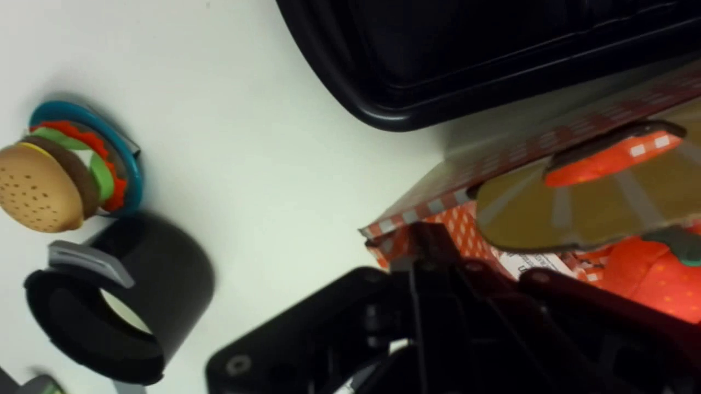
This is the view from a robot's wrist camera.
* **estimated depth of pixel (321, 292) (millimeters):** 113
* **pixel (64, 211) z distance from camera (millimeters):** 267
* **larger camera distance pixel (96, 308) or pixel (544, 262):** pixel (96, 308)
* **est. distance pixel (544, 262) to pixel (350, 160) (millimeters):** 138
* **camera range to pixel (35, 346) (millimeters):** 517
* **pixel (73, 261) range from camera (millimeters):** 270
